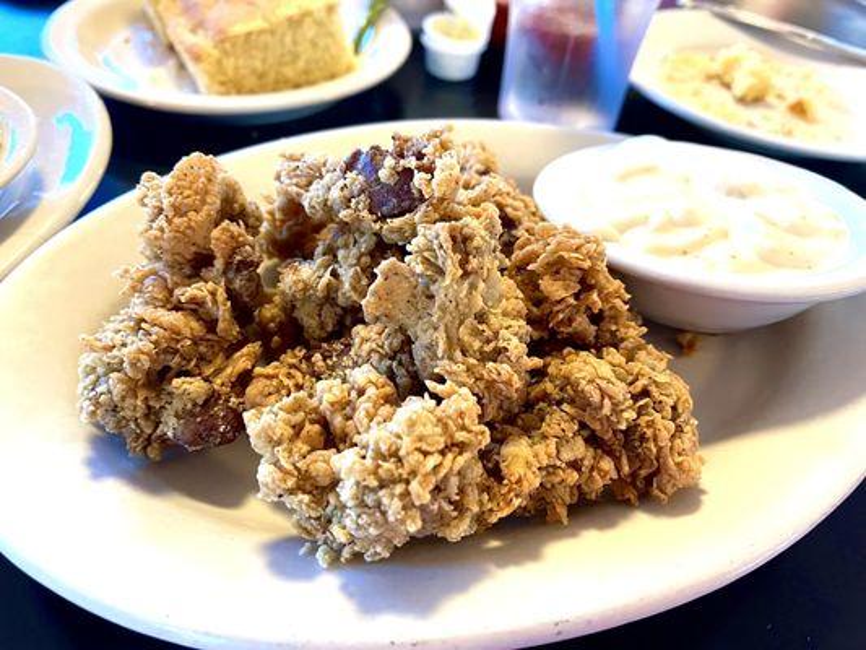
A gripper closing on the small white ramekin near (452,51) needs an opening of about fifty millimetres.
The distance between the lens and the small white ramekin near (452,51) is nine hundred thirty-seven millimetres.
